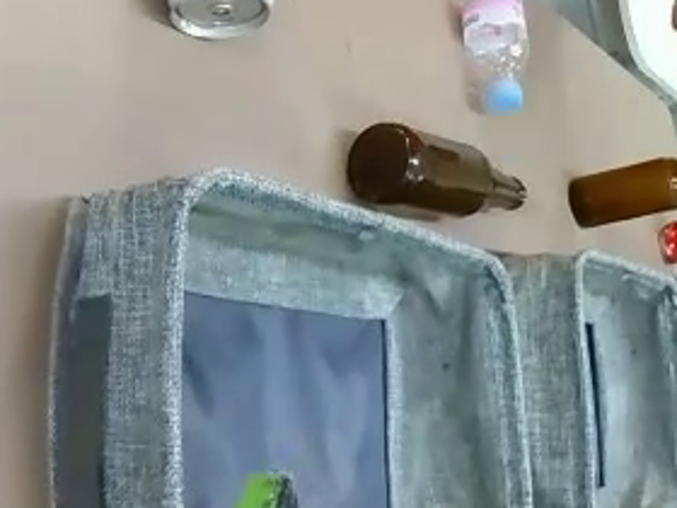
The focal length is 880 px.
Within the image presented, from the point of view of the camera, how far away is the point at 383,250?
0.509 metres

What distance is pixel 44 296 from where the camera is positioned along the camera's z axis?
0.372m

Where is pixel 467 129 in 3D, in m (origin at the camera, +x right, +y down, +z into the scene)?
(0.106, -0.103, 0.712)

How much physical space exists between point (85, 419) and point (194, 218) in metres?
0.117

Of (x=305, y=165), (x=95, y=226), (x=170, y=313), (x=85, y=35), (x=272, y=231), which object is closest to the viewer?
(x=170, y=313)

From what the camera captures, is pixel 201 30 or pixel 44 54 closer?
pixel 44 54

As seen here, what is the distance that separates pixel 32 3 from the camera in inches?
15.35

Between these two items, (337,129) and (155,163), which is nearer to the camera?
(155,163)

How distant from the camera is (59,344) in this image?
363mm

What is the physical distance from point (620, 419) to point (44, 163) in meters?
0.611

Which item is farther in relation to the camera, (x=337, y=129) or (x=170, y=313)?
(x=337, y=129)

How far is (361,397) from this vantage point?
0.526 m

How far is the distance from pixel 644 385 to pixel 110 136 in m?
0.609

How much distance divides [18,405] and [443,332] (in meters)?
0.291

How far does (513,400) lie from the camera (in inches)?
20.83

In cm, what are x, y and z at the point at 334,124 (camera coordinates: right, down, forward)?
(-0.3, -8.4, 56.6)

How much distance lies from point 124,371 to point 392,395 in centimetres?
24.5

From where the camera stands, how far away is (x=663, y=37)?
1.337m

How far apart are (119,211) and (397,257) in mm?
213

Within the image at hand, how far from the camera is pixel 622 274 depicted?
0.724 metres

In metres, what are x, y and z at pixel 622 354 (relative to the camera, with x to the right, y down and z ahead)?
(0.277, 0.099, 0.822)

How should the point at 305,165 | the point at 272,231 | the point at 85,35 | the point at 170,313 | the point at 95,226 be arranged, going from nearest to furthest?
the point at 170,313
the point at 95,226
the point at 85,35
the point at 272,231
the point at 305,165

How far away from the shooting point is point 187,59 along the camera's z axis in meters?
0.468
